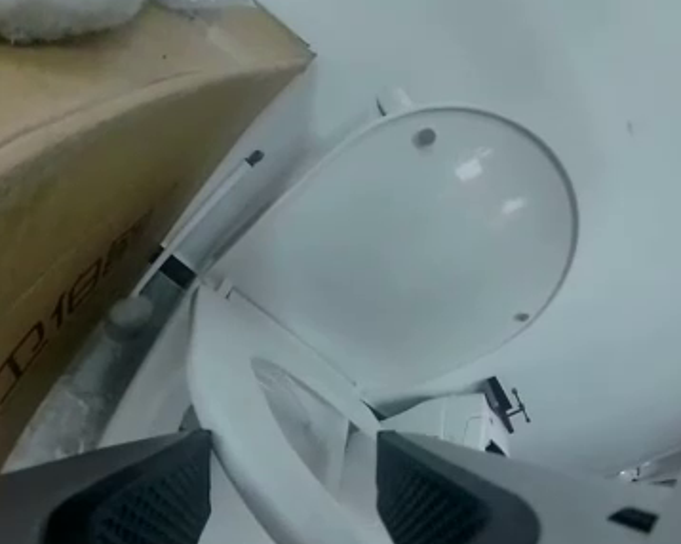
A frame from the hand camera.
Prompt: Which one is closer to the lens, the spot at [305, 411] or the spot at [86, 339], in this image?
Response: The spot at [305, 411]

Prompt: Tell me how far into the scene the spot at [436, 322] sits, measured from the camera.
Response: 39.4 cm

Prompt: Give me the depth of the spot at [383, 94].
Response: 26.9 cm

Prompt: Next: the spot at [493, 316] or the spot at [162, 97], which is closer to the camera?
Response: The spot at [162, 97]

Prompt: How far apart are the spot at [305, 411] and the spot at [493, 316] in real space, point to point?
Response: 30.9 cm

Prompt: What's the distance from my viewpoint to the spot at [166, 137]?
Response: 16.4 cm

